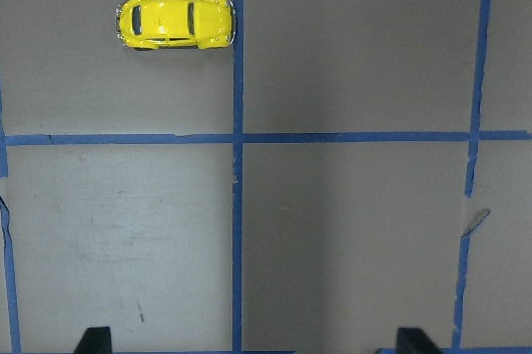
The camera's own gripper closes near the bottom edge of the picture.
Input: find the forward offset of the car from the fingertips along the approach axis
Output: 288 millimetres
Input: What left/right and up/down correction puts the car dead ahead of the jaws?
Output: 72 millimetres to the left, then 167 millimetres up
